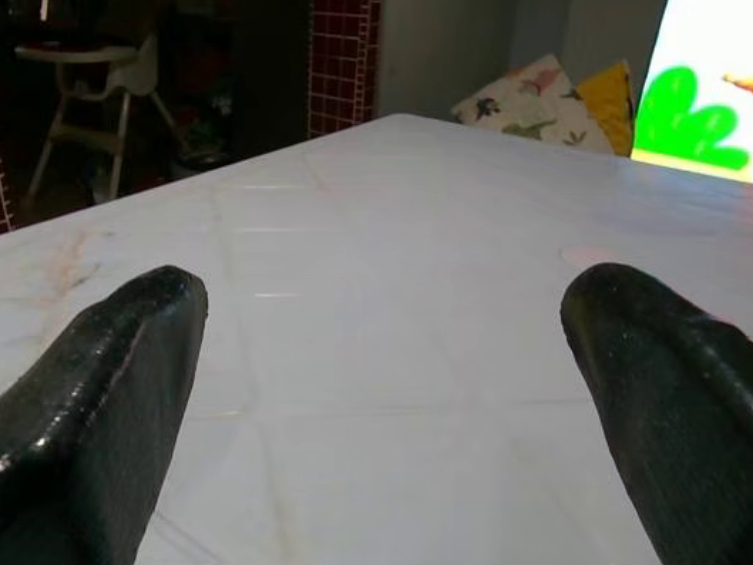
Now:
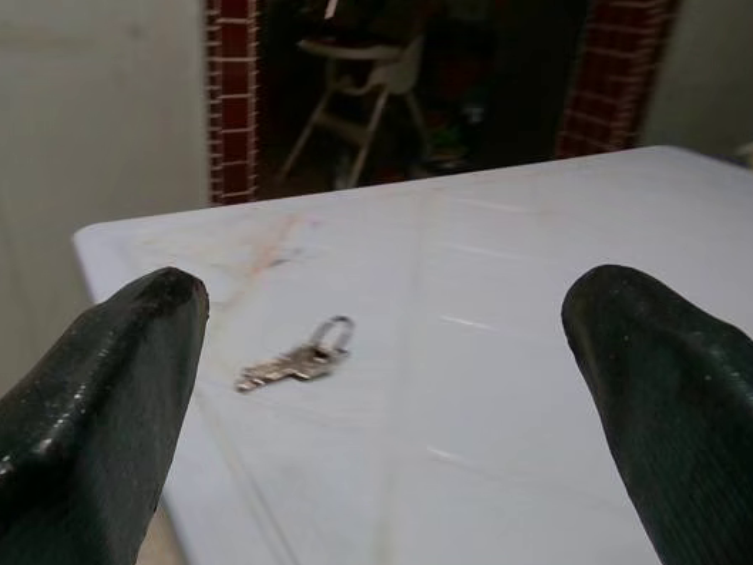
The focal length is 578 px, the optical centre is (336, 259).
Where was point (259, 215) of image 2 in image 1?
[41, 238]
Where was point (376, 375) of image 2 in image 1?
[220, 362]
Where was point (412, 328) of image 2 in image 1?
[238, 311]
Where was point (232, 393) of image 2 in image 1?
hidden
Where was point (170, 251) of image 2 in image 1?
out of view
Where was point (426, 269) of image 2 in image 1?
[234, 256]
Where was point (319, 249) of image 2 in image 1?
[121, 260]
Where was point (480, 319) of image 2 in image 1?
[297, 289]
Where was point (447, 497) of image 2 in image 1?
[319, 445]
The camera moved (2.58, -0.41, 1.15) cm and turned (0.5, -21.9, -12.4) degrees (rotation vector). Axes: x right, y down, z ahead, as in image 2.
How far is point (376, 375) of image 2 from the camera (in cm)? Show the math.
Match in image 1: (220, 362)
Lens distortion: small
Without the rotation = (220, 362) rotated by (-0.5, 21.9, 12.4) degrees = (422, 363)
Parallax in x = 422 - 376 = 46 px
Pixels from centre = 422 - 336 = 86 px
Depth = (focal length × move right - pixels from centre × move ahead) / parallax = (578 × 2.58 - 86 × 1.15) / 46 = (1491.24 - 98.9) / 46 = 1392.34 / 46 = 30.3 cm
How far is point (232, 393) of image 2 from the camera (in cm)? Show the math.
Match in image 1: hidden, so can't triangulate
Depth ≈ 28.4 cm
